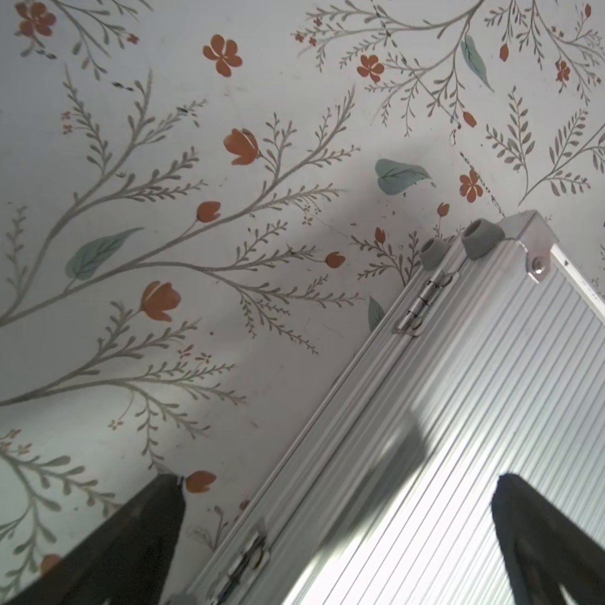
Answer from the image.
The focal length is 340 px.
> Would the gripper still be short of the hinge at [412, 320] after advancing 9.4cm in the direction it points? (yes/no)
no
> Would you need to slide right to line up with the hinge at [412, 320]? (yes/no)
yes
